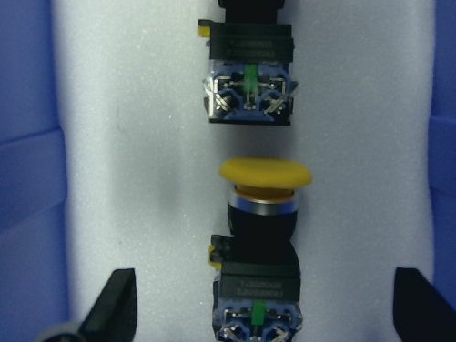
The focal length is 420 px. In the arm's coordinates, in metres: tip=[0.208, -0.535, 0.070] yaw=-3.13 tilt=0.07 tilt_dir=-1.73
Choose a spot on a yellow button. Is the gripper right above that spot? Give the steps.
Yellow button: at (245, 171)
Where the gripper would land: (267, 269)
Offset right in the picture: about -0.009 m
Offset up in the picture: about 0.038 m
Picture right, in the arm's axes = (cos(yaw), sin(yaw)) = (cos(-3.13), sin(-3.13)) = (-1.000, -0.012)
Picture up, in the arm's axes = (-sin(yaw), cos(yaw)) = (0.012, -1.000)
Move = offset right * picture right + offset up * picture up = -0.009 * (-1.000, -0.012) + 0.038 * (0.012, -1.000) = (0.009, -0.038) m
Target = tip + move = (0.208, -0.535) + (0.009, -0.038) = (0.217, -0.573) m
Length of the move = sqrt(0.009^2 + (-0.038)^2) = 0.039 m
Lined up (within 0.02 m)? 0.039 >= 0.02, so no
